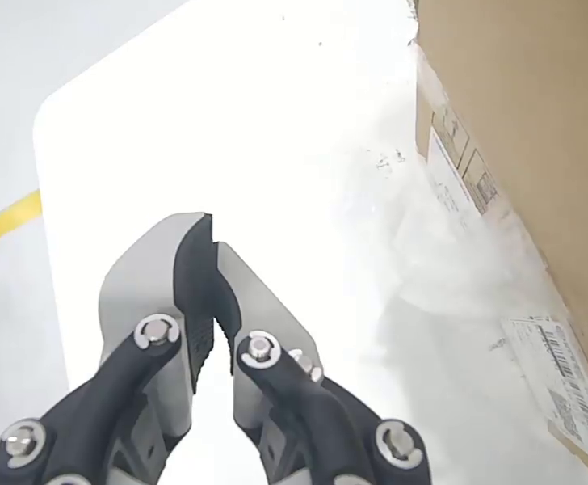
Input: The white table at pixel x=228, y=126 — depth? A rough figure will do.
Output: approx. 40 centimeters
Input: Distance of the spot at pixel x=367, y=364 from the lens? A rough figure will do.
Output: approx. 34 centimeters
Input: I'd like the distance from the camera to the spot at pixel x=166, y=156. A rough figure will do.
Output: approx. 42 centimeters
